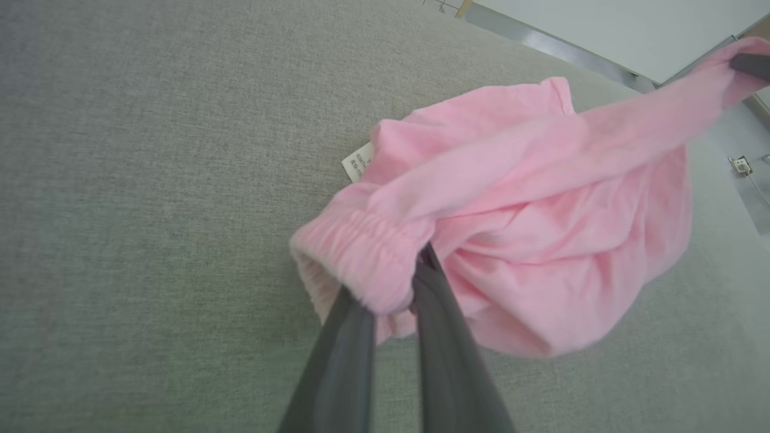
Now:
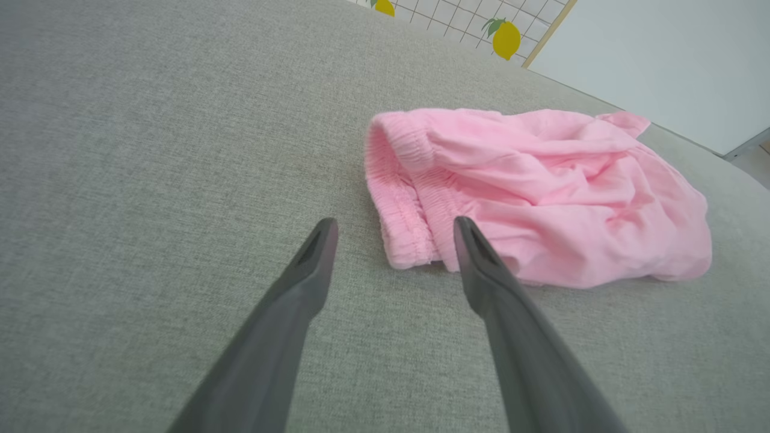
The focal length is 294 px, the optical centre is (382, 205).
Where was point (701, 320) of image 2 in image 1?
[633, 311]
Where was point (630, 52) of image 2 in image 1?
out of view
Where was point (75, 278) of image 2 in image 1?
out of view
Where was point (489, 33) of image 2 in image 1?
out of view
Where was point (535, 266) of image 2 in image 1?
hidden
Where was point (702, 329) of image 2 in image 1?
[634, 321]
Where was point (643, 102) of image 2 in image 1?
[590, 33]
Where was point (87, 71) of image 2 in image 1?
out of view
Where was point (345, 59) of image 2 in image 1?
[210, 47]
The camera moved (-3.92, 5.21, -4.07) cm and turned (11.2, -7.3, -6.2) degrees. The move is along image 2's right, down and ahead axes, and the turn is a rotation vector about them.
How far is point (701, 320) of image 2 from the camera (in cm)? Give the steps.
In image 1: (633, 311)
Lens distortion: too large to triangulate
Depth by eye ≈ 20.7 cm
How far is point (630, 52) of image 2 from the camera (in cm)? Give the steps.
In image 1: out of view, so can't triangulate
Depth by eye ≈ 90.2 cm
